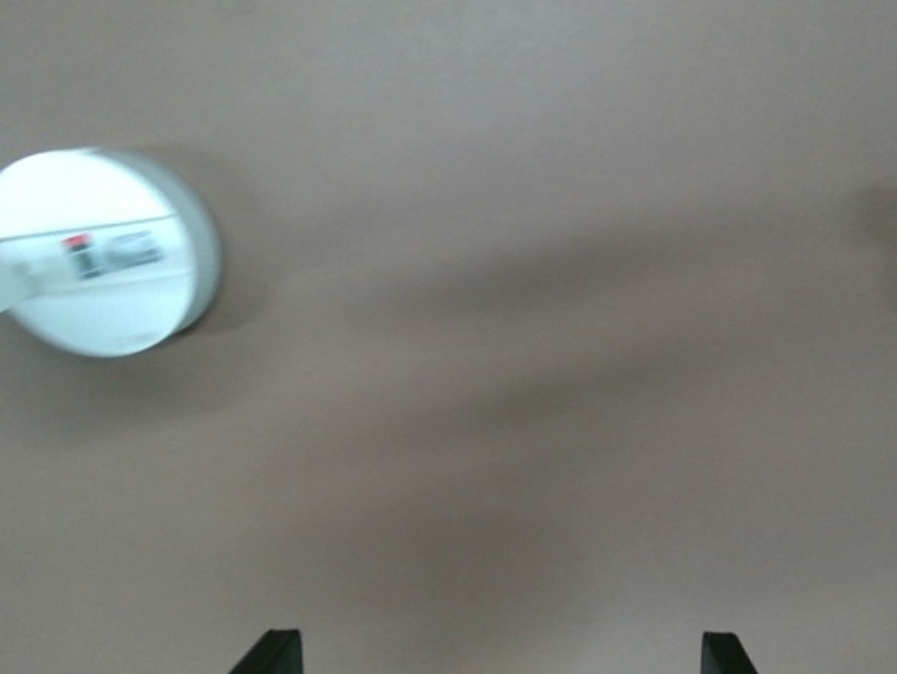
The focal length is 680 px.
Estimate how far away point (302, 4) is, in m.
0.372
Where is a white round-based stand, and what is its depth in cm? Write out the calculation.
Position in the image: (100, 245)
Edge pixels: (101, 149), (101, 355)
Apparent span = 355 - 149 = 206 px
True span ~ 12.0 cm
Depth = focal length * true span / apparent span = 680 * 12.0 / 206 = 39.6 cm
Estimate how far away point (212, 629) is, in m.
0.527
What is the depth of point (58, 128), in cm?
39.1
